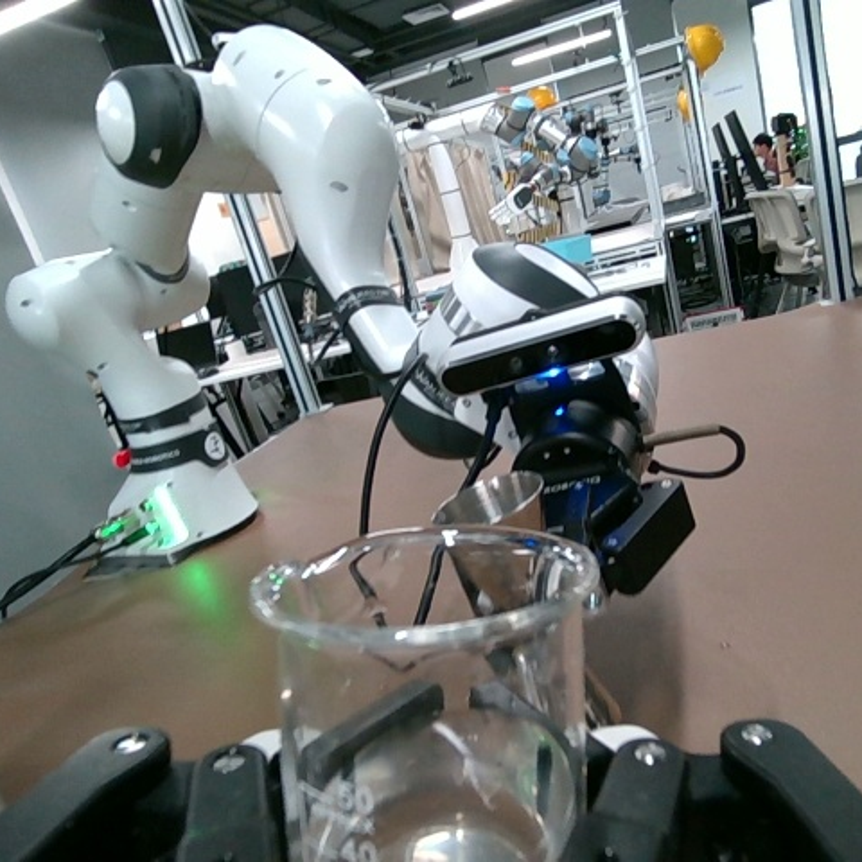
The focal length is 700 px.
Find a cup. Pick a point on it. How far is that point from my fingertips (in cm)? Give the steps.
Where the fingertips would meet: pixel (463, 686), depth ≈ 16.4 cm
Cup: pixel (435, 737), depth ≈ 9.3 cm
Ahead = object depth - fingertip depth = 9.3 - 16.4 = -7.1 cm
Right of the fingertips ≈ 0.1 cm
Down from the fingertips ≈ -1.9 cm
Total distance = sqrt(ahead^2 + right^2 + down^2) = sqrt((-7.1)^2 + 0.1^2 + (-1.9)^2) = 7.4 cm
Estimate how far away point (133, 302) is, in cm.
82.7
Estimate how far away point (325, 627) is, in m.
0.091
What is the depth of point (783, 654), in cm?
46.0
